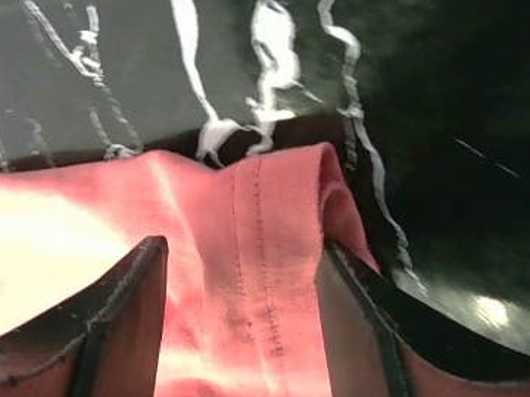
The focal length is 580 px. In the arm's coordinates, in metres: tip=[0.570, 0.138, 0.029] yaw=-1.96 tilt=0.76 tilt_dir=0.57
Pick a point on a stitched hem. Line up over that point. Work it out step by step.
Stitched hem: at (255, 258)
Going straight down, the gripper lands at: (242, 247)
Offset right in the image ≈ 0.003 m
Offset up in the image ≈ -0.002 m
Image right, in the arm's axes = (cos(yaw), sin(yaw)) = (cos(-1.96), sin(-1.96)) = (-0.379, -0.925)
Image up, in the arm's axes = (-sin(yaw), cos(yaw)) = (0.925, -0.379)
Move = offset right * image right + offset up * image up = 0.003 * (-0.379, -0.925) + (-0.002) * (0.925, -0.379) = (-0.003, -0.002) m
Target = tip + move = (0.570, 0.138) + (-0.003, -0.002) = (0.567, 0.136) m
Length of the move = sqrt((-0.003)^2 + (-0.002)^2) = 0.004 m
Lined up before moving (within 0.02 m)? 0.004 < 0.02, so yes
